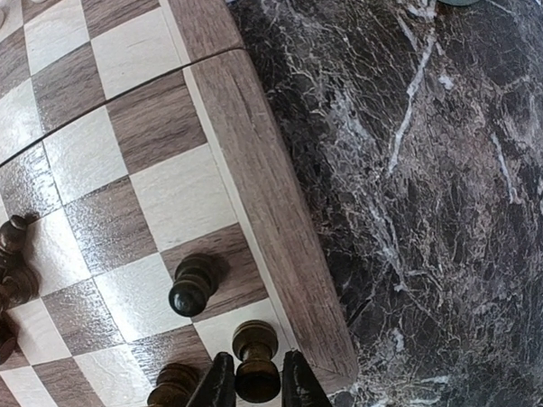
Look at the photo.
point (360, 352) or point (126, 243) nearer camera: point (126, 243)
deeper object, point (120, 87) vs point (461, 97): point (461, 97)
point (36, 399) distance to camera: 4.1 inches
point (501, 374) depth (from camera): 6.1 inches
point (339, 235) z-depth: 5.3 inches
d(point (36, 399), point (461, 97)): 10.7 inches
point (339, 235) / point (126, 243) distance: 3.5 inches
